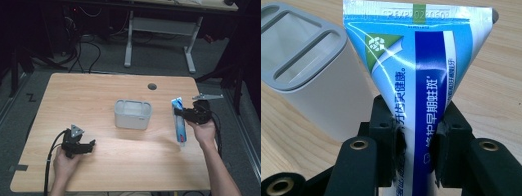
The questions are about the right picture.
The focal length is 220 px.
Report the depth value at pixel (381, 127).
about 7.8 centimeters
What depth does the camera see the toothpaste tube at (421, 68) at?
about 8.2 centimeters
closer to camera: pixel (509, 107) or pixel (326, 71)?
pixel (326, 71)
Let me know the depth of pixel (323, 183).
about 6.8 centimeters
Depth check: is pixel (307, 5) in front of pixel (509, 129) from the camera's point of view? (yes/no)
no
Measure how far pixel (326, 71) and the toothpaste tube at (421, 68) are from each other.
about 11.2 centimeters
What's the z-distance of pixel (373, 87) from the camera?
about 30.1 centimeters
